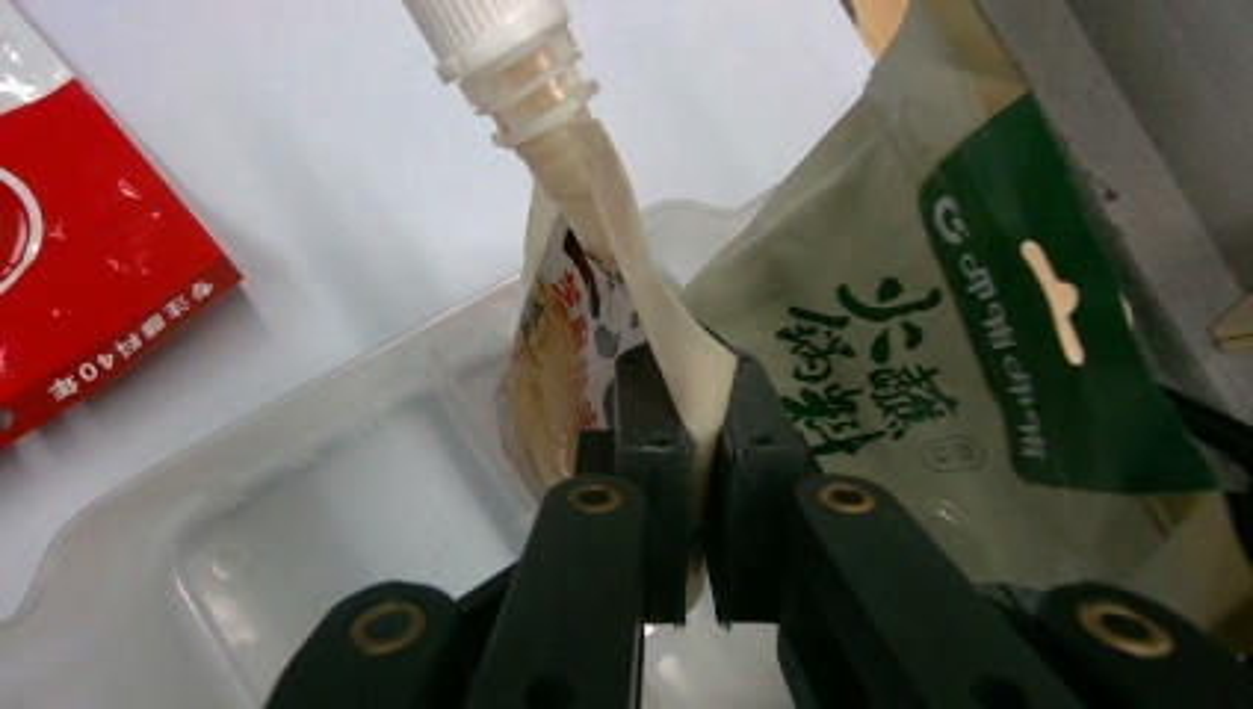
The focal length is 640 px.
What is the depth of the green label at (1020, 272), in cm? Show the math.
Physical size ≈ 7.3 cm
Opposite edges: (960, 144), (1123, 492)
Apparent size = sqrt((1123 - 960)^2 + (492 - 144)^2) = 384 px
Depth = focal length * physical size / apparent size = 640 * 7.3 / 384 = 12.2 cm
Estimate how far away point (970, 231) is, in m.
0.139
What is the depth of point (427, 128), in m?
0.254
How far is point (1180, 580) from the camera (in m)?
0.112
